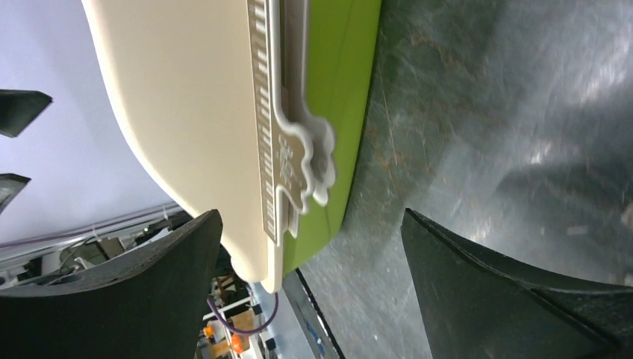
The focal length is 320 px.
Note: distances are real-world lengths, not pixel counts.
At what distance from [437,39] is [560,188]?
0.280ft

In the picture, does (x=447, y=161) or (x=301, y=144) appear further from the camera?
(x=447, y=161)

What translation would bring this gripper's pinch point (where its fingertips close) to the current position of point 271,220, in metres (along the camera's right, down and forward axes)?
(-0.024, 0.006, 0.039)

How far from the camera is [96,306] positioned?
0.06m

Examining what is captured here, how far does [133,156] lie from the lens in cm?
75.8

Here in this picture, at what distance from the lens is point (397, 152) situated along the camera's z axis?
20.3cm

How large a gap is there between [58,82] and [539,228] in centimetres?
74.5

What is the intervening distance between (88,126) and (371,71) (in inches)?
26.87

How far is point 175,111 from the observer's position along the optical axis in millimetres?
145

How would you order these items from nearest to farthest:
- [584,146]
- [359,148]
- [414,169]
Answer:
[584,146]
[414,169]
[359,148]

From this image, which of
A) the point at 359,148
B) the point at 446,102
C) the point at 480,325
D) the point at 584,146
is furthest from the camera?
the point at 359,148

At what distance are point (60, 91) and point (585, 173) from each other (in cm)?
76.3

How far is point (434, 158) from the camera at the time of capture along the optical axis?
176 millimetres

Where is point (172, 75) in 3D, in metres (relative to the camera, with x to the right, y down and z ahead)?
(-0.060, -0.044, 0.136)

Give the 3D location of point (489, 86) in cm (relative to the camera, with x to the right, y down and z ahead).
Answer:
(7.4, -4.0, 13.6)

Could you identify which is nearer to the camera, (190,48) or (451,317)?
(451,317)

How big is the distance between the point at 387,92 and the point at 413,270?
0.364 feet

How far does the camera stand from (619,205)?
0.11m

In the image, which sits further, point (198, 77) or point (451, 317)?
point (198, 77)

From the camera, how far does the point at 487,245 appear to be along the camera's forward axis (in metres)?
0.16

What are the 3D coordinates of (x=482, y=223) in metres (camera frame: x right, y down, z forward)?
(0.083, 0.021, 0.159)

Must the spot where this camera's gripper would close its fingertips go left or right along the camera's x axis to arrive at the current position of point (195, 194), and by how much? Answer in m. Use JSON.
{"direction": "left", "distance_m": 0.065}

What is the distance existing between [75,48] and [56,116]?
0.15m

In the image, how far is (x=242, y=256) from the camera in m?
0.23

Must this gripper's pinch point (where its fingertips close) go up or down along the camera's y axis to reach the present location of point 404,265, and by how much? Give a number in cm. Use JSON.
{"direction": "down", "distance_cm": 4.4}

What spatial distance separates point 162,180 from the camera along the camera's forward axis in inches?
6.64

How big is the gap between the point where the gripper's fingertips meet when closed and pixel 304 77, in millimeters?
62
